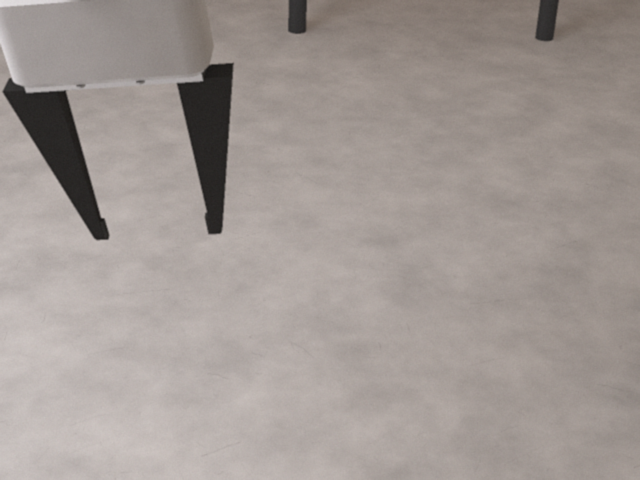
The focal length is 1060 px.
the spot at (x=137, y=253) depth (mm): 1047
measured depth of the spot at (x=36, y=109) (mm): 614
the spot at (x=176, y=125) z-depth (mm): 1315
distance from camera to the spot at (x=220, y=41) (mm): 1581
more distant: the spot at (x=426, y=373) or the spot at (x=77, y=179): spot at (x=426, y=373)
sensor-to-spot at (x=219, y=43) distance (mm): 1573
